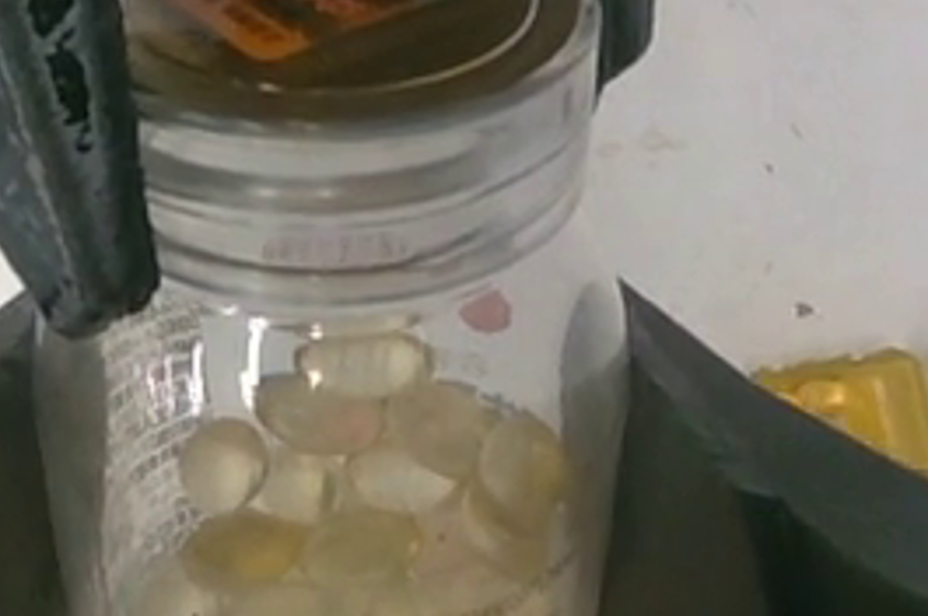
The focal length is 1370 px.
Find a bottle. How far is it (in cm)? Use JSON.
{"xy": [330, 467], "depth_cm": 9.8}
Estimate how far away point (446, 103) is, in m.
0.089
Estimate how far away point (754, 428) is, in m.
0.099
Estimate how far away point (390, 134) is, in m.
0.087
